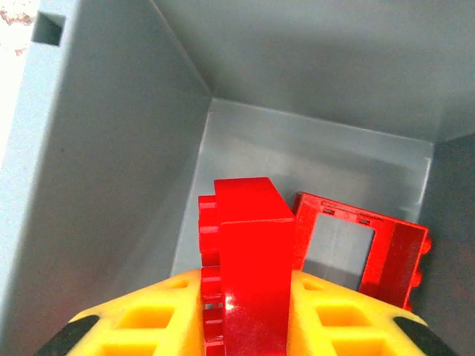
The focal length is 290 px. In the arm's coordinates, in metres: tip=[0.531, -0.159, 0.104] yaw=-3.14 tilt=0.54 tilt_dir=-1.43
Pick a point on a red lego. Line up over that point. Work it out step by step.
Red lego: at (246, 224)
Spot straight below the gripper: (245, 287)
Gap right in the picture: about 0.003 m
Gap up in the picture: about 0.022 m
Picture right, in the arm's axes = (cos(yaw), sin(yaw)) = (cos(-3.14), sin(-3.14)) = (-1.000, -0.002)
Picture up, in the arm's axes = (-sin(yaw), cos(yaw)) = (0.002, -1.000)
Move = gap right * picture right + gap up * picture up = 0.003 * (-1.000, -0.002) + 0.022 * (0.002, -1.000) = (-0.003, -0.022) m
New position = tip + move = (0.531, -0.159) + (-0.003, -0.022) = (0.528, -0.181) m
Length of the move = sqrt((-0.003)^2 + (-0.022)^2) = 0.022 m
Lined up before moving (within 0.02 m)? 0.022 >= 0.02, so no
